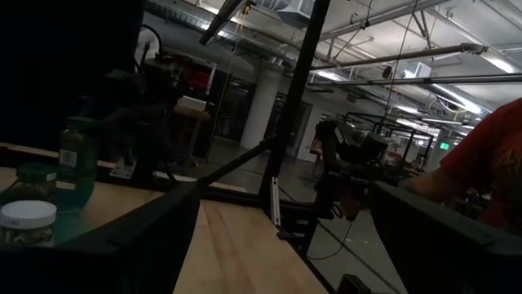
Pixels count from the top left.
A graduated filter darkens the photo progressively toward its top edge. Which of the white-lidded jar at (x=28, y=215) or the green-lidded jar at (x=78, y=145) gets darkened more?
The green-lidded jar.

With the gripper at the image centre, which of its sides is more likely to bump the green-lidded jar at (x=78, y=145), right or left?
Left.

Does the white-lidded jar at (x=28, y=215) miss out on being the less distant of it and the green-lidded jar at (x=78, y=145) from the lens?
No.

